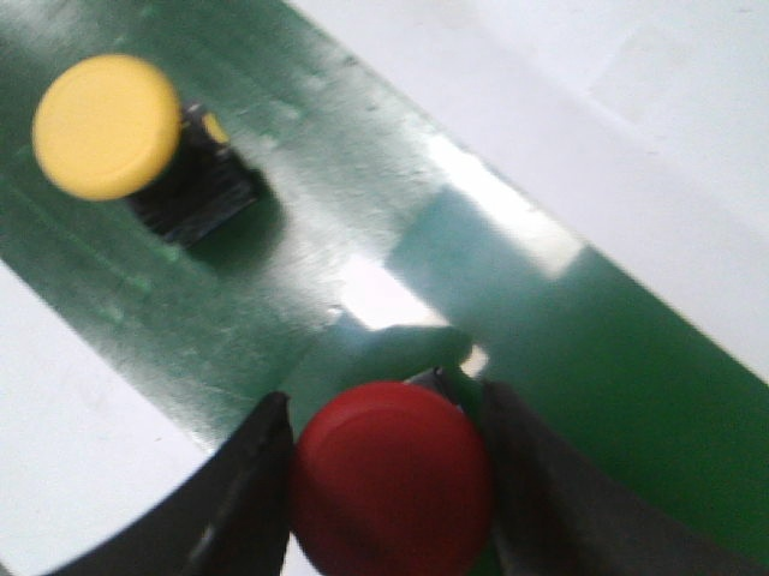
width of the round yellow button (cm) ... 4
